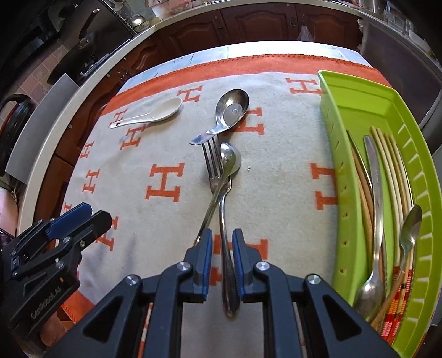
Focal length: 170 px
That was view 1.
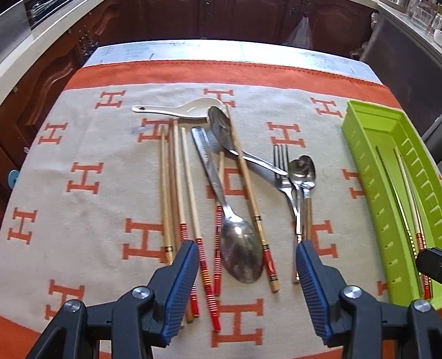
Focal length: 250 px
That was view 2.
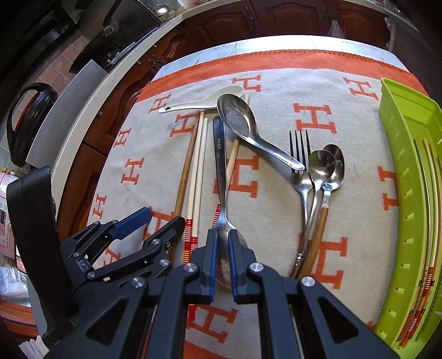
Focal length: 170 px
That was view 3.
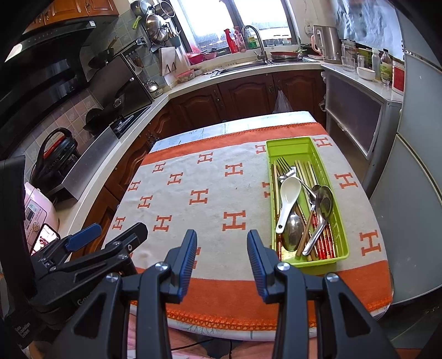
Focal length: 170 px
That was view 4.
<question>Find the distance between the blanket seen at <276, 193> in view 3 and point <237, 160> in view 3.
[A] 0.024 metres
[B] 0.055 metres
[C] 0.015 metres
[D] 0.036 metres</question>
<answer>B</answer>
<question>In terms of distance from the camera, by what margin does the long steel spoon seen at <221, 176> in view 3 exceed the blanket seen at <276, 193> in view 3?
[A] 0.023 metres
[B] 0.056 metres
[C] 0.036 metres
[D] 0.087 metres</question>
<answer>A</answer>
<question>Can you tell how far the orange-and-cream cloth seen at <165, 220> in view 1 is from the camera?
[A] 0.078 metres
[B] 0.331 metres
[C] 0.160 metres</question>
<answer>C</answer>
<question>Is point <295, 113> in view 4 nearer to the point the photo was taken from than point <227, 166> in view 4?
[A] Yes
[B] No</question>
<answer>B</answer>
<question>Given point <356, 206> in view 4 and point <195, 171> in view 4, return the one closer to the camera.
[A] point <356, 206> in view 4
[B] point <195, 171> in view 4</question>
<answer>A</answer>
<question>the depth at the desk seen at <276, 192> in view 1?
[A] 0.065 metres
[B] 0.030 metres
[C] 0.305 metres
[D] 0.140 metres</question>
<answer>D</answer>
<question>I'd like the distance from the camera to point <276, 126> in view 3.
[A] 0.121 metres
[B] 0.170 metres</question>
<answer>B</answer>
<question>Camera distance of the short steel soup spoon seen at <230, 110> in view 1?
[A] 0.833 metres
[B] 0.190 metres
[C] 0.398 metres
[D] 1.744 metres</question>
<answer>B</answer>
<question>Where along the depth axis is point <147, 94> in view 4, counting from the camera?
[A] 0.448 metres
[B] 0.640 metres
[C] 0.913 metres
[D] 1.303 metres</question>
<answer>C</answer>
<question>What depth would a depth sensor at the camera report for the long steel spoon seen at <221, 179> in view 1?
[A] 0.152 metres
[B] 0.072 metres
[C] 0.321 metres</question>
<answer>A</answer>
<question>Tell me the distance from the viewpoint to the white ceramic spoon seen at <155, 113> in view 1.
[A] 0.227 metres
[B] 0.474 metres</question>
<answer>A</answer>
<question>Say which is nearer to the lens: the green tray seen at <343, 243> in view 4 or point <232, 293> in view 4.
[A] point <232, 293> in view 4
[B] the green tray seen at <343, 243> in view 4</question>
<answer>B</answer>
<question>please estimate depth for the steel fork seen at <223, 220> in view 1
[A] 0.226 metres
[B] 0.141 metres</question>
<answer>B</answer>
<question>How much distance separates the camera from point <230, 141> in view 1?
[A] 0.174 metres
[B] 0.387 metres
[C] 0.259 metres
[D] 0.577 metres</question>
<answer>A</answer>
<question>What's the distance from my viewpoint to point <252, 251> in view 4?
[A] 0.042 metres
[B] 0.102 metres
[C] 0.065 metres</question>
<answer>B</answer>
